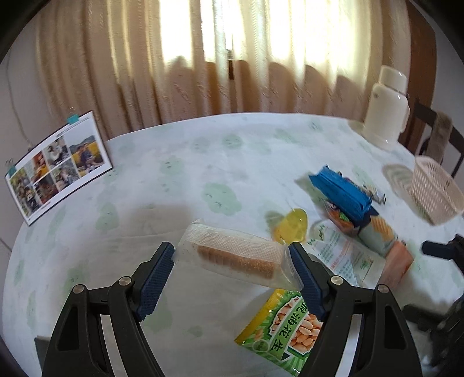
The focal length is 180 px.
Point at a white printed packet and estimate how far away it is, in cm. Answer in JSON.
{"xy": [235, 254], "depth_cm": 10.3}
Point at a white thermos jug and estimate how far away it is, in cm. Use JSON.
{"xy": [377, 132], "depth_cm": 34.7}
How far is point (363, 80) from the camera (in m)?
0.672
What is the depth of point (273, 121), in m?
0.401
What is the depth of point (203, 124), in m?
0.383
